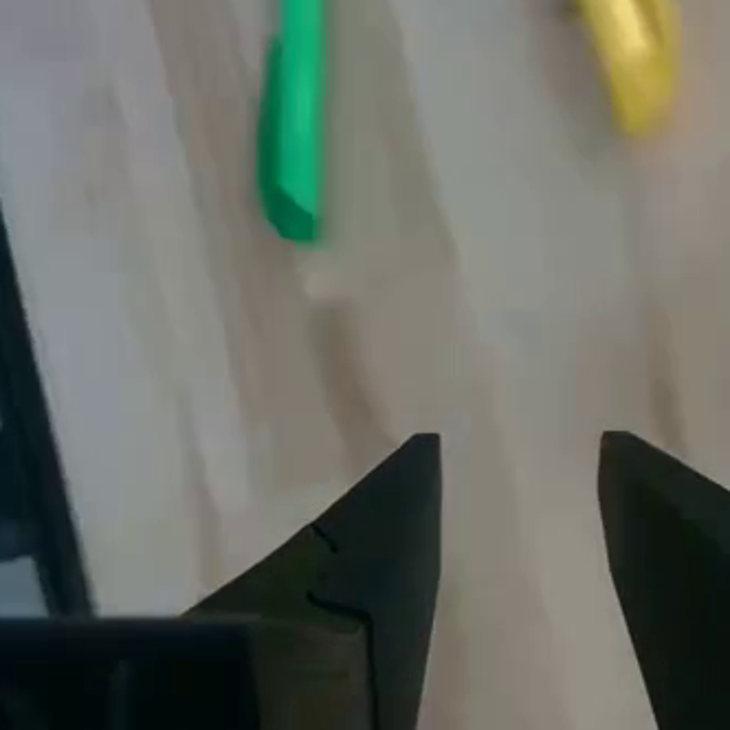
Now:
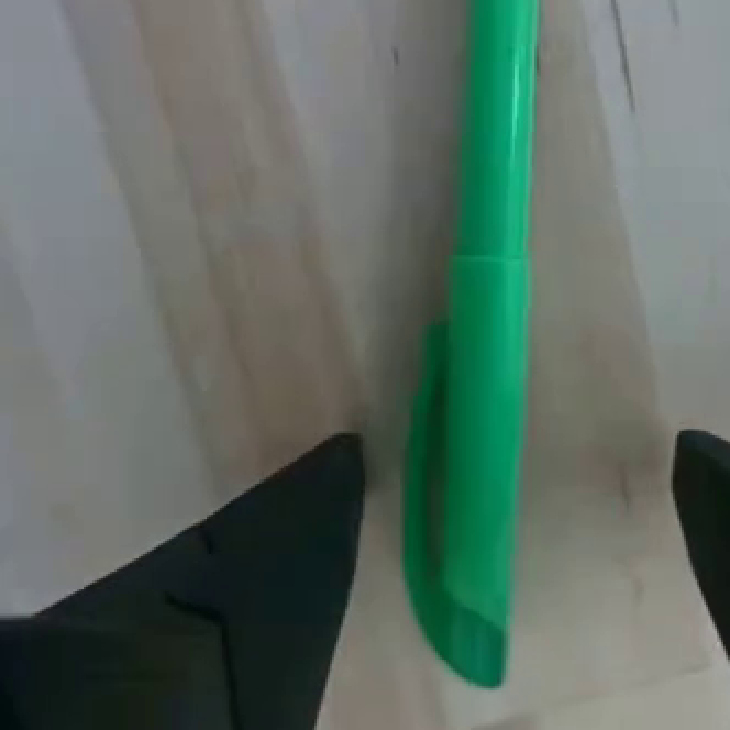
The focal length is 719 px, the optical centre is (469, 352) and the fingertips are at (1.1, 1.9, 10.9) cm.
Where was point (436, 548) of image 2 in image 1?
[274, 160]
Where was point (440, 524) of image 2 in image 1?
[277, 144]
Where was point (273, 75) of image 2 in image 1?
out of view
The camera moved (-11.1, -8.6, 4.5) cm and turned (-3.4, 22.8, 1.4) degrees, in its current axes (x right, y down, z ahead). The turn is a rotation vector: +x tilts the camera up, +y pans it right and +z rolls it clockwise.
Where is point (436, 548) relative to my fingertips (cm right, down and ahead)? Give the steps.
Match in image 1: (274, 160)
Lens distortion: small
Corrected for the turn = (274, 160) rotated by (3.4, -22.8, -1.4) degrees = (-108, 73)
Shift in x = -108 - 436 = -544 px
Pixels from centre = -108 - 469 = -577 px
Depth = (focal length × move right - pixels from centre × move ahead) / shift = (719 × (-11.1) - (-577) × 4.5) / (-544) = (-7980.9 - (-2596.5)) / (-544) = -5384.4 / (-544) = 9.9 cm
Right of the camera = (x - centre x) × depth / focal length = (436 - 469) × 9.9 / 719 = -0.5 cm
Down from the camera = (y - centre y) × depth / focal length = (548 - 352) × 9.9 / 719 = 2.7 cm
From the fingertips = (right, down, depth) - fingertips = (-0.5, 2.7, 9.9) - (1.1, 1.9, 10.9) = (-1.6, 0.8, -1.0) cm
If I closed now, would that point be between the fingertips? yes
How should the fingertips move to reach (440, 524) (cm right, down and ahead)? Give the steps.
Match in image 1: (277, 144)
Lens distortion: small
Corrected for the turn = (277, 144) rotated by (3.4, -22.8, -1.4) degrees = (-105, 53)
Shift in x = -105 - 440 = -545 px
Pixels from centre = -105 - 469 = -574 px
Depth = (focal length × move right - pixels from centre × move ahead) / shift = (719 × (-11.1) - (-574) × 4.5) / (-545) = (-7980.9 - (-2583)) / (-545) = -5397.9 / (-545) = 9.9 cm
Right of the camera = (x - centre x) × depth / focal length = (440 - 469) × 9.9 / 719 = -0.4 cm
Down from the camera = (y - centre y) × depth / focal length = (524 - 352) × 9.9 / 719 = 2.4 cm
From the fingertips = (right, down, depth) - fingertips = (-0.4, 2.4, 9.9) - (1.1, 1.9, 10.9) = (-1.5, 0.5, -1.0) cm
If I closed now, would that point be between the fingertips? yes
